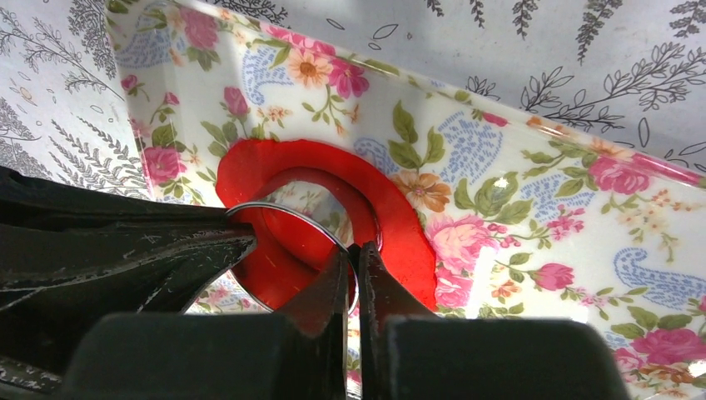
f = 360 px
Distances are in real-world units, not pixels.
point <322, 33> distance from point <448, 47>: 0.044 metres.
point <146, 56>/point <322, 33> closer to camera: Point <322, 33>.
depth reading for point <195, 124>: 0.175 metres.
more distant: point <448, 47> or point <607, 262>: Point <607, 262>.
